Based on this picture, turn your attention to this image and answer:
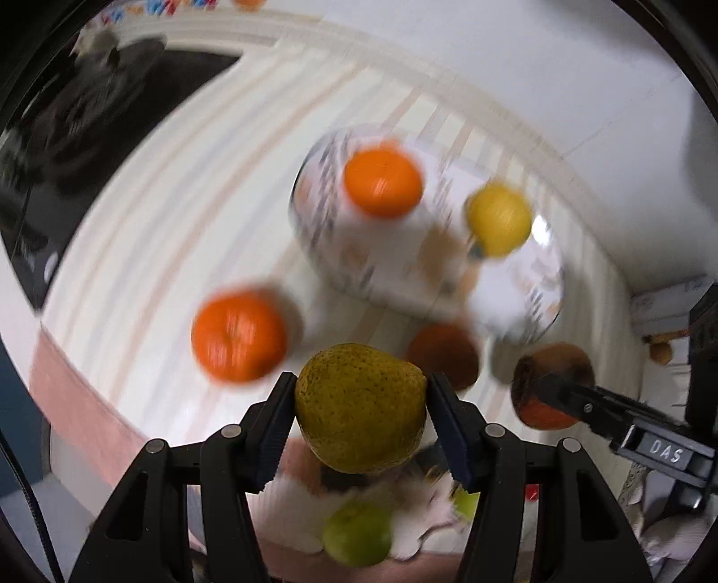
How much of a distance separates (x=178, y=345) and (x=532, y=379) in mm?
247

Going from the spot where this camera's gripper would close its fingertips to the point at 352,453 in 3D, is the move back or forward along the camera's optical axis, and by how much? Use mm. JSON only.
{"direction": "back", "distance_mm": 44}

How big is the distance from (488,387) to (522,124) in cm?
31.6

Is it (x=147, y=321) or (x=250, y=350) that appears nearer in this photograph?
(x=250, y=350)

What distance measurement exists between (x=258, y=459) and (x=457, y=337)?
14.9cm

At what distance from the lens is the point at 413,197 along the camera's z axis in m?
0.189

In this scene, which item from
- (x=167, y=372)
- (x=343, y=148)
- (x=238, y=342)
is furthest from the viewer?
(x=343, y=148)

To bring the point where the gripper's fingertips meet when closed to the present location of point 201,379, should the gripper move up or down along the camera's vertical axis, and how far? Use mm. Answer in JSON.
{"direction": "down", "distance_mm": 21}

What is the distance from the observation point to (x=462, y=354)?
6.85 inches

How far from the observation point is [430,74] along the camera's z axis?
9.34 inches

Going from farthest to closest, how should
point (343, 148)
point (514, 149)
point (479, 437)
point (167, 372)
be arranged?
1. point (514, 149)
2. point (343, 148)
3. point (167, 372)
4. point (479, 437)

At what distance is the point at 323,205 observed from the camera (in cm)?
20.6

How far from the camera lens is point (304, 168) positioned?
7.49 inches

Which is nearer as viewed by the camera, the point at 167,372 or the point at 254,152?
the point at 167,372

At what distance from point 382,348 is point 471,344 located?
0.068m

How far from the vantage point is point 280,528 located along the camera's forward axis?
0.545ft

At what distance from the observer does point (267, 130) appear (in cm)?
21.8

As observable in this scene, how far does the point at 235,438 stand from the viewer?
0.225 feet

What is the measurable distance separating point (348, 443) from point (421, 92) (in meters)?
0.375

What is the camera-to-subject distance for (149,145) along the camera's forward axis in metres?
0.187

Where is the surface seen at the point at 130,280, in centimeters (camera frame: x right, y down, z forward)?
(-19.3, -2.0, 17.0)

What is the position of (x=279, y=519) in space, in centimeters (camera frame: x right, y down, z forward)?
(-6.6, 17.6, 16.8)

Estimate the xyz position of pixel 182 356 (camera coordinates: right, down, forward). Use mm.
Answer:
(-135, 39, 175)

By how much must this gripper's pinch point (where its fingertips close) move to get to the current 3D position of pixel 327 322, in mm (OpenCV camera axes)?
(-25, -22, 74)

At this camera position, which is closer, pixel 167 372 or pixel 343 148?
pixel 167 372

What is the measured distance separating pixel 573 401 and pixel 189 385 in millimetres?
254

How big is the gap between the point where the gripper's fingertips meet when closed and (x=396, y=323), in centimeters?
9.2
